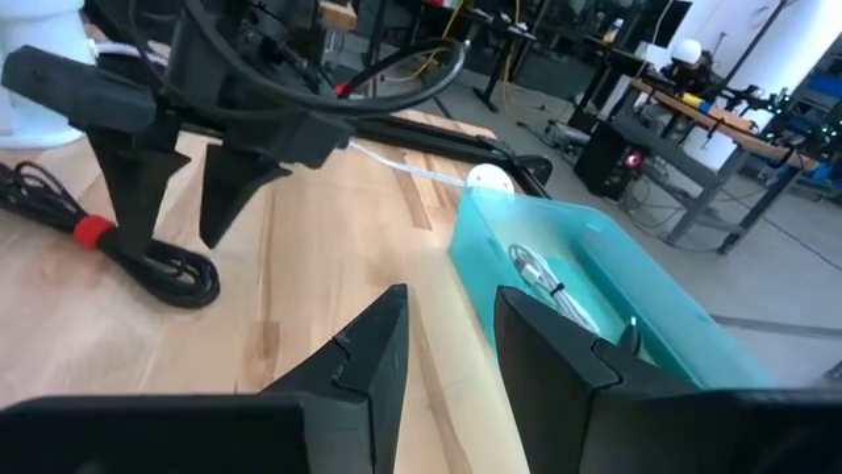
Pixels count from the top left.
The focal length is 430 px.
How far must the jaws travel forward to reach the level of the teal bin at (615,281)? 30.8 cm
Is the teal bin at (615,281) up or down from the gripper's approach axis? down
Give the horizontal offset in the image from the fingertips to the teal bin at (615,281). 19.3 cm to the right
